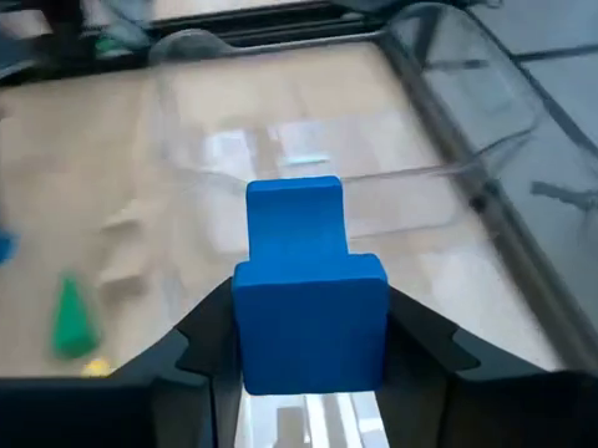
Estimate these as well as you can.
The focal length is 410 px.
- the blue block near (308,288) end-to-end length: 4.7 centimetres
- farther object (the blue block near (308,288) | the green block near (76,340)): The green block
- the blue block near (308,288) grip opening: 3.0 centimetres
